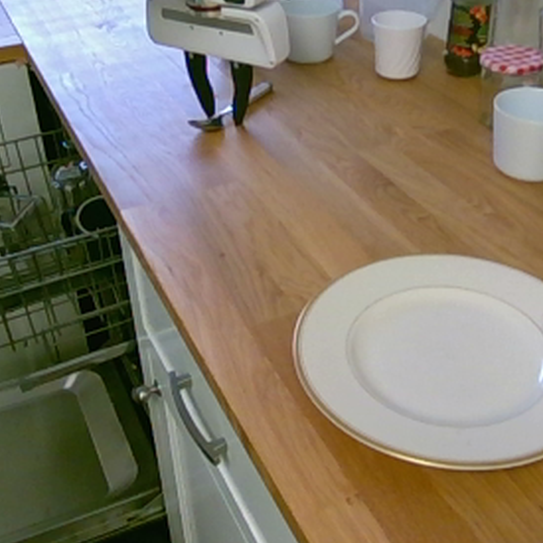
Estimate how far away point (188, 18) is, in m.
0.953
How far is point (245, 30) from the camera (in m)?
0.915
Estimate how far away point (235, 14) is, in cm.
89.4
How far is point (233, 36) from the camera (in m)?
0.927
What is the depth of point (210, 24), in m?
0.940
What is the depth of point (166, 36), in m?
0.985
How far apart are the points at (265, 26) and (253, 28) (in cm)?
2.2
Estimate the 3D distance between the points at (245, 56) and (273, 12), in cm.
6.7
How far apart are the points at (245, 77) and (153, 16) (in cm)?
14.7
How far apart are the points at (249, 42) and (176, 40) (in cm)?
11.9
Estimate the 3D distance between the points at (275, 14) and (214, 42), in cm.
9.6
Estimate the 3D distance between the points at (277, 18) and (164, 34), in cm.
17.3
